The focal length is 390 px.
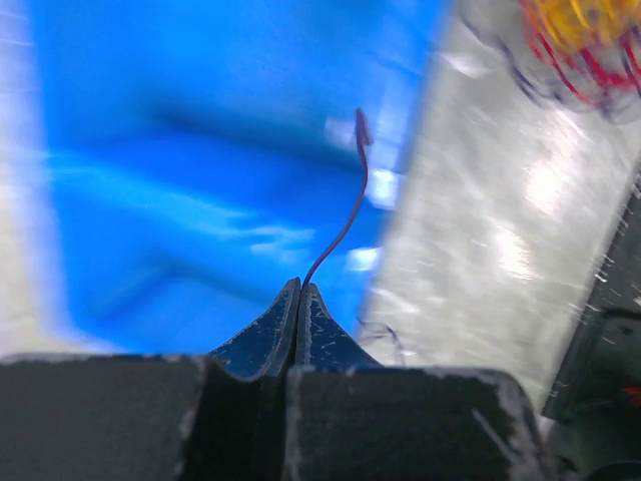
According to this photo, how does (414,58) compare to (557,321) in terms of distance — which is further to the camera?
(557,321)

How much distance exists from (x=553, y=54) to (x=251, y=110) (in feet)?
0.738

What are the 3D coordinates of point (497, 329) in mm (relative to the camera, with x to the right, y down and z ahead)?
(152, 74, 334)

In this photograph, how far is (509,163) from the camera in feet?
0.926

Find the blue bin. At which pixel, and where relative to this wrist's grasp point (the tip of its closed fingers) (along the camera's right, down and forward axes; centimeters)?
[201,150], offset (-8.7, -9.1, 16.2)

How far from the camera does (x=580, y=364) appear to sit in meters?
0.318

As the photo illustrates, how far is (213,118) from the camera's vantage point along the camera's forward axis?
0.349 m

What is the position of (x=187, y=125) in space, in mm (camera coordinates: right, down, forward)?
(-120, -107, 357)

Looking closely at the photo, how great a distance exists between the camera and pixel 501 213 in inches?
11.70

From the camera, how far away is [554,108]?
0.260 metres

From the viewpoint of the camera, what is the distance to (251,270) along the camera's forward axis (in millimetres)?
400

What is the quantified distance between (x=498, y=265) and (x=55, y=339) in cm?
62.4

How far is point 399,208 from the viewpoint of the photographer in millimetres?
324

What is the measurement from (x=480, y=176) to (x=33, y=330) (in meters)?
0.669

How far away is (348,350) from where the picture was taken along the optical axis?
0.273 feet

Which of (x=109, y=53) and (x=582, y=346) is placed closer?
(x=109, y=53)

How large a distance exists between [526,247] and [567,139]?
0.270ft

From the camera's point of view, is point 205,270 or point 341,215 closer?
point 341,215
